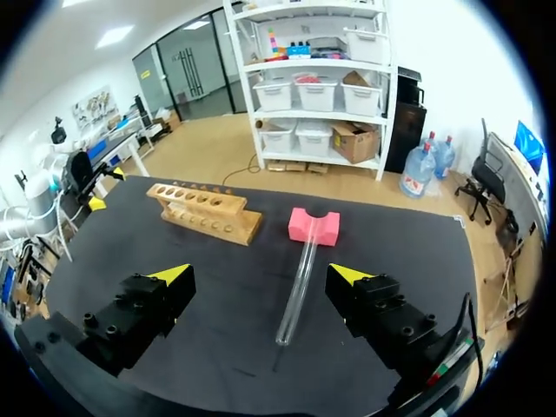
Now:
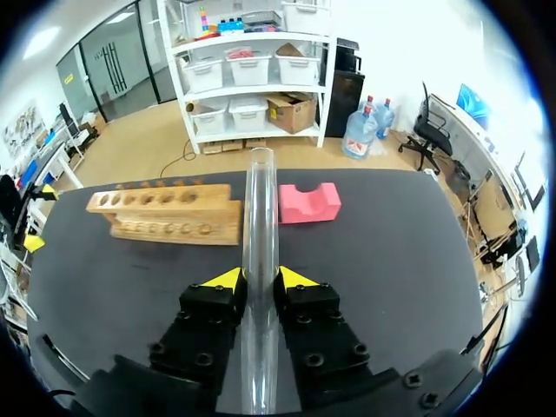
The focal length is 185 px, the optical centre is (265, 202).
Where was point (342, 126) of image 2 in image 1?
[402, 161]
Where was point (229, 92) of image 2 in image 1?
[296, 115]
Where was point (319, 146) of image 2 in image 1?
[377, 179]
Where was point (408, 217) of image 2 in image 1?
[414, 261]
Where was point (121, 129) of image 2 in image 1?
[193, 131]
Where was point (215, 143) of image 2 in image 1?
[280, 162]
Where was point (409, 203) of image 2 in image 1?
[421, 247]
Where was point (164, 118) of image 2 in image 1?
[236, 128]
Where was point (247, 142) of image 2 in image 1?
[309, 166]
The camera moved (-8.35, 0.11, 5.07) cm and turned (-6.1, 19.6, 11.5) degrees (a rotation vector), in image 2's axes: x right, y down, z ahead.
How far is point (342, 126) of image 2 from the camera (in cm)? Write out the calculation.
Same point in image 1: (402, 161)
Lens distortion: too large to triangulate
Depth ≈ 156.3 cm
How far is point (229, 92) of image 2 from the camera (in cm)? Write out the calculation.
Same point in image 1: (296, 115)
Lens distortion: too large to triangulate
Depth ≈ 114.7 cm
